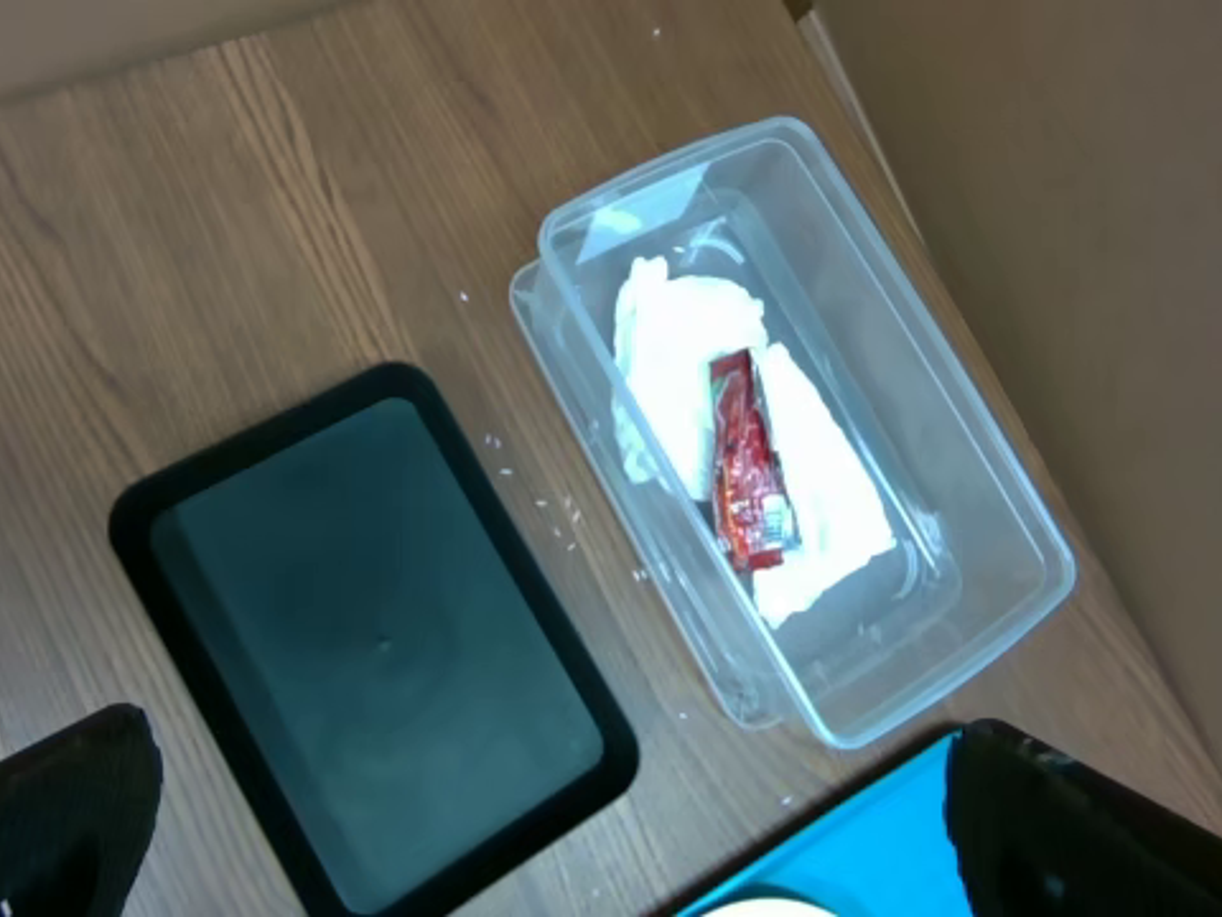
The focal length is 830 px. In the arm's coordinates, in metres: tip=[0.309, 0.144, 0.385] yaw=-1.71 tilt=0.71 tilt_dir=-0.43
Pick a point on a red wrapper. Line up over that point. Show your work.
Red wrapper: pixel (754, 523)
Where the gripper would land: (389, 665)
Gap right in the image ~ 0.210 m
Gap up in the image ~ 0.085 m
Image right, in the arm's axes = (cos(yaw), sin(yaw)) = (cos(-1.71), sin(-1.71)) = (-0.139, -0.990)
Image up, in the arm's axes = (-sin(yaw), cos(yaw)) = (0.990, -0.139)
Move = gap right * image right + gap up * image up = 0.210 * (-0.139, -0.990) + 0.085 * (0.990, -0.139) = (0.055, -0.220) m
Goal = tip + move = (0.309, 0.144) + (0.055, -0.220) = (0.364, -0.076) m
Distance to move = sqrt(0.055**2 + (-0.220)**2) = 0.227 m
Already lined up (within 0.02 m)? 0.227 >= 0.02, so no
